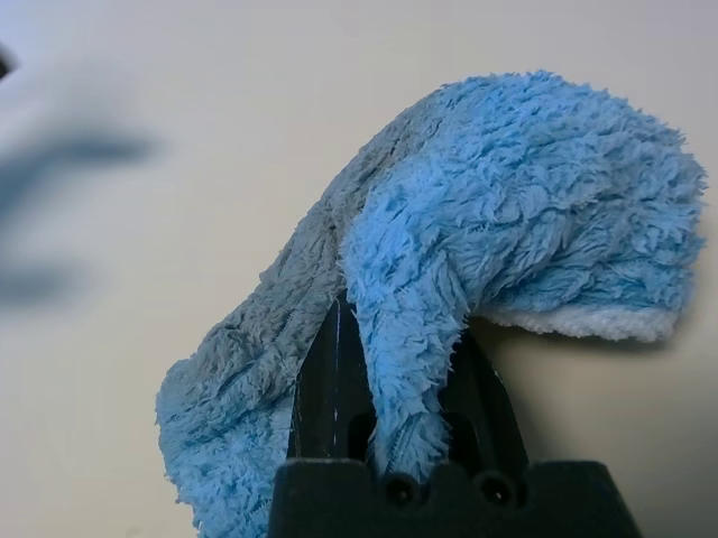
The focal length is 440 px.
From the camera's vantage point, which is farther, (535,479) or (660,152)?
(660,152)

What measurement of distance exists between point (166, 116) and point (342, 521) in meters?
0.248

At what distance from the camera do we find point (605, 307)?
0.376 ft

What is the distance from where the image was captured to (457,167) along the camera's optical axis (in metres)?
0.093

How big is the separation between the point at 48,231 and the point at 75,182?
0.107ft

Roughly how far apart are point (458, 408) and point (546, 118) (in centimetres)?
6.6

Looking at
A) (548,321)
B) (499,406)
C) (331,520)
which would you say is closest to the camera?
(331,520)

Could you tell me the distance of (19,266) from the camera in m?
0.214

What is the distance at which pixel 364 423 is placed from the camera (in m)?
0.080

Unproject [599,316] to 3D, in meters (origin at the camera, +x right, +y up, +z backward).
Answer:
(0.064, -0.012, -0.114)

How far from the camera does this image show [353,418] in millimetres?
78

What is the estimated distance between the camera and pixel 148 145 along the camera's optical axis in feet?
0.785

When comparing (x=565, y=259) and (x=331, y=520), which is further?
(x=565, y=259)

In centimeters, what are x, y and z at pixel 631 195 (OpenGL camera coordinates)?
(6.8, 1.8, -10.6)

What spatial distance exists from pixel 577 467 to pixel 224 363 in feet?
0.241

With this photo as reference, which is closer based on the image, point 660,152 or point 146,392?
point 660,152

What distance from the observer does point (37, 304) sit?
199 mm

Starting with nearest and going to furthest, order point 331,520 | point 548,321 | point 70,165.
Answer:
point 331,520 < point 548,321 < point 70,165

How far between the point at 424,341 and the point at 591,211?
0.175ft

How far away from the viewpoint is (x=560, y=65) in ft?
0.558

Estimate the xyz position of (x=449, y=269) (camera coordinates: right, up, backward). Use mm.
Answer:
(20, 0, -91)

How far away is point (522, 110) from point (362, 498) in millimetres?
86

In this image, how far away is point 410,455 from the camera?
0.075 meters
